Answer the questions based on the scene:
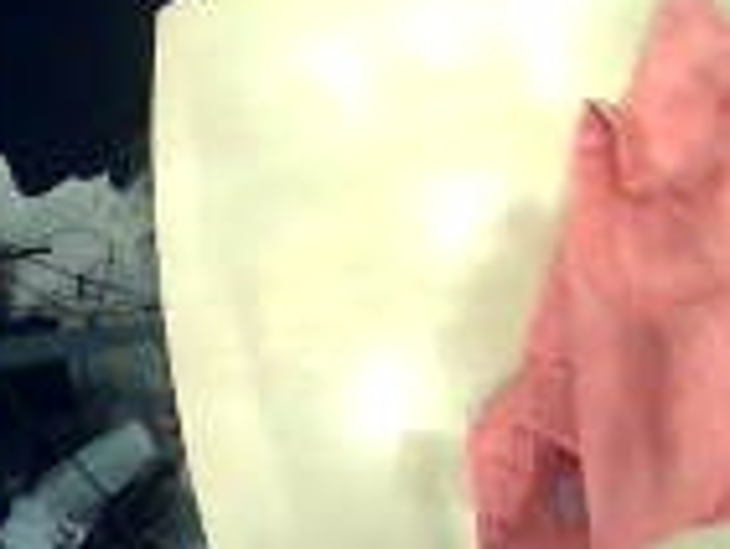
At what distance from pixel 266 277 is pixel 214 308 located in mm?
52

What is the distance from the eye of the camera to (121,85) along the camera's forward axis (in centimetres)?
68.6

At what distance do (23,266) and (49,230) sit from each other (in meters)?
0.22

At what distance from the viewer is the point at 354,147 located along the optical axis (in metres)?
0.25

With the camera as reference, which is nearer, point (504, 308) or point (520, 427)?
point (520, 427)

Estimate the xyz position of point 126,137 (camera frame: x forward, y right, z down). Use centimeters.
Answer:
(80.3, -54.9, -33.7)

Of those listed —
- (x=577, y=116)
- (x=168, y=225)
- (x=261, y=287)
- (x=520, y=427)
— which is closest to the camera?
(x=520, y=427)

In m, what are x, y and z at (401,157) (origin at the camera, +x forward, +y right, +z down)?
(0.237, 0.022, -0.072)

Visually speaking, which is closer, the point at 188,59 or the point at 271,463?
the point at 271,463

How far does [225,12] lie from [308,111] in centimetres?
14.2

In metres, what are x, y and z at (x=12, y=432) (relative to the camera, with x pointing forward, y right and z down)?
(0.957, -1.225, 0.502)

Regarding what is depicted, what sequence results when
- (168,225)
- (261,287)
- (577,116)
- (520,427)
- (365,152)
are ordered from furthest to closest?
(168,225) → (261,287) → (365,152) → (577,116) → (520,427)

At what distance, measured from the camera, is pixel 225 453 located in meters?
0.27

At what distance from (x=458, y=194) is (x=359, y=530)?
0.23 metres

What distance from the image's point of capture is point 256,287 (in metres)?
0.27

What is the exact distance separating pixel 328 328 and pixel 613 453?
0.18 metres

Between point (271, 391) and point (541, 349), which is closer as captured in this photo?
point (541, 349)

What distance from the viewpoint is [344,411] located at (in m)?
0.24

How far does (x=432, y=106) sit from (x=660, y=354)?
0.18 m

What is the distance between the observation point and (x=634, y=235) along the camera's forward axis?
15.8 cm

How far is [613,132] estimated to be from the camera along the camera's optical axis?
0.16 meters

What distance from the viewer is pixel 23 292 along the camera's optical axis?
59.71 inches

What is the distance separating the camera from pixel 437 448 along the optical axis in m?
0.22
